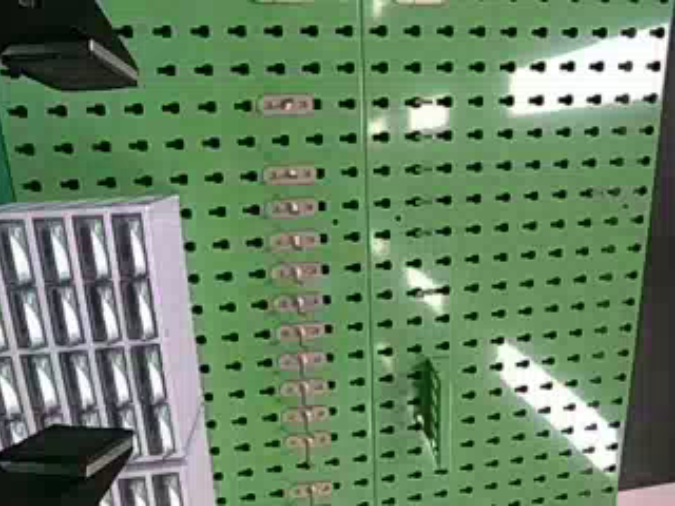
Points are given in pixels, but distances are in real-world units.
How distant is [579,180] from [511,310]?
0.795 feet

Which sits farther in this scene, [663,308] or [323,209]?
[663,308]

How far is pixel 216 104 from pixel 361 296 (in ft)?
1.194

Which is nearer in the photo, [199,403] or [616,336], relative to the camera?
[199,403]

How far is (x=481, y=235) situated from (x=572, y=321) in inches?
9.47

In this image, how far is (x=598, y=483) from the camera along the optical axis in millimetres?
869

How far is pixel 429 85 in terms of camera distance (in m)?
0.671

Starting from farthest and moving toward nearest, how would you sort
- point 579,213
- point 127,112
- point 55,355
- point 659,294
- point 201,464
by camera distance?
point 659,294 → point 579,213 → point 201,464 → point 127,112 → point 55,355

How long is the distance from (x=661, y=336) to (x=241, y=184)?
87.4cm

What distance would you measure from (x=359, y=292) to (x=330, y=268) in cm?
6.2

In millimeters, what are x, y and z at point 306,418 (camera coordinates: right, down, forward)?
(-50, 278, 762)

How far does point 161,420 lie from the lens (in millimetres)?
575

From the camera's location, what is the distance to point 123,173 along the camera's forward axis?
2.136 feet

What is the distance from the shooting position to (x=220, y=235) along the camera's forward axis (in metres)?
0.684

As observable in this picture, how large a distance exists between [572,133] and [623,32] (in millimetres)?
178

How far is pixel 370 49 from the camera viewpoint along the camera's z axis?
2.139 ft

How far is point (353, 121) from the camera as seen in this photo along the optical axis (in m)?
0.670

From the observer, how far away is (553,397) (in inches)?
31.95

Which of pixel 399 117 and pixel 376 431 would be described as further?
pixel 376 431

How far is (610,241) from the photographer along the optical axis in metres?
0.759

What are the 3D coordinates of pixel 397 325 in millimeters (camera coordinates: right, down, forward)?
(100, 120, 748)

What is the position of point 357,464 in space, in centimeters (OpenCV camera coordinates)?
(3.6, 37.4, 79.5)

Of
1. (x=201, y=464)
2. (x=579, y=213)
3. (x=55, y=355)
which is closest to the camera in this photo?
(x=55, y=355)
